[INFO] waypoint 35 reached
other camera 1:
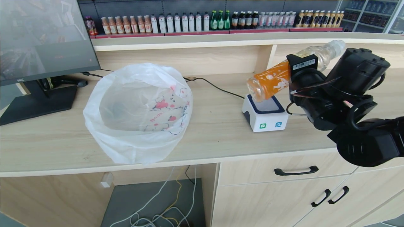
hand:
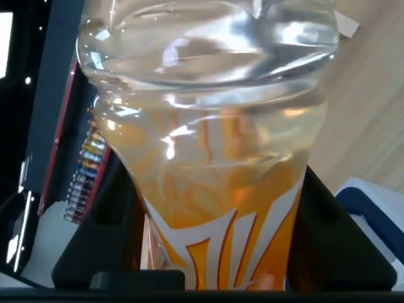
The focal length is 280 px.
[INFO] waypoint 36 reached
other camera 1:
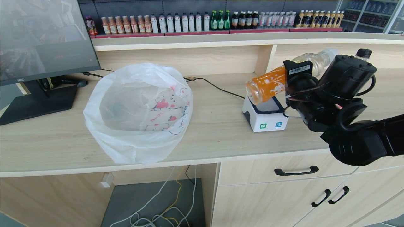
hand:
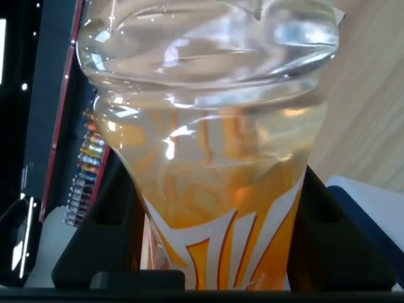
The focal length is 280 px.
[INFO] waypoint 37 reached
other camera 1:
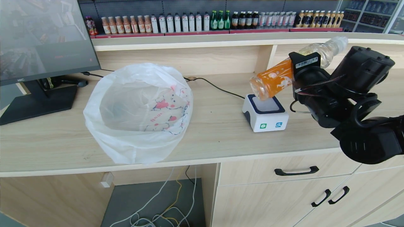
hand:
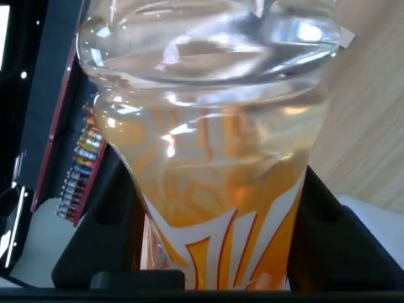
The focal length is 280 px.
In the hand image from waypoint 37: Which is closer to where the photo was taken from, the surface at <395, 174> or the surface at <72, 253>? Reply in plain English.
Between the surface at <395, 174> and the surface at <72, 253>, the one closer to the camera is the surface at <72, 253>.
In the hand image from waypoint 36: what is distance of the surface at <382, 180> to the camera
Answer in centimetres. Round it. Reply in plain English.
Seen from the camera, the surface at <382, 180> lies at a depth of 22 cm.
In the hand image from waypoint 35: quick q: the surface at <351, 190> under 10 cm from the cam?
no
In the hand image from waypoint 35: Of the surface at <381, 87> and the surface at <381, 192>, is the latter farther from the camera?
no
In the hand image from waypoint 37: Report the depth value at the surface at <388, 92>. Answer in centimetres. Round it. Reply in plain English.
Judging by eye, the surface at <388, 92> is 27 cm from the camera.
